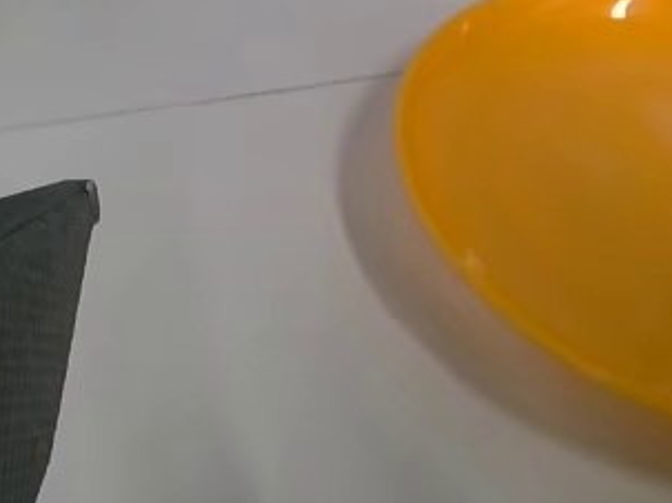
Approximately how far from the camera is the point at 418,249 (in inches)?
9.30

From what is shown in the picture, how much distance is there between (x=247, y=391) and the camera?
8.01 inches

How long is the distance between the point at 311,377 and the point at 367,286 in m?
0.03

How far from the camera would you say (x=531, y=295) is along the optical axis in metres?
0.22

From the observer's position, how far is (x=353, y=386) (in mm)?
205

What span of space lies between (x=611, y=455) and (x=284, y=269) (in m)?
0.09

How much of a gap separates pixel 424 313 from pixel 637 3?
0.543ft

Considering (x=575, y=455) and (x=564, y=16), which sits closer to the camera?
(x=575, y=455)

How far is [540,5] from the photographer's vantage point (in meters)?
0.30

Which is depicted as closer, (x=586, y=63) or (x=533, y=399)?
(x=533, y=399)

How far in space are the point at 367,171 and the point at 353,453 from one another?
9.3cm

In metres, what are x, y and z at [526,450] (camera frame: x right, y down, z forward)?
(0.041, 0.042, 0.195)

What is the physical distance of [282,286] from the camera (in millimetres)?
225

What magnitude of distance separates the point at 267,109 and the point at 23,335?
20.5 cm

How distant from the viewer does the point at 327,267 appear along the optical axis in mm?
230

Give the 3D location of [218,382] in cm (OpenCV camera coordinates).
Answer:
(-2.7, 3.0, 20.5)

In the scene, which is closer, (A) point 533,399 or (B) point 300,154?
(A) point 533,399

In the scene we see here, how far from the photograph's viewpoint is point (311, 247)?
235 mm

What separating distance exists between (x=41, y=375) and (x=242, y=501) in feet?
0.35

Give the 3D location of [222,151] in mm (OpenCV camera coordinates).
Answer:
(-34, -30, 262)

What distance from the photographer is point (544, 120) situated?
0.27m
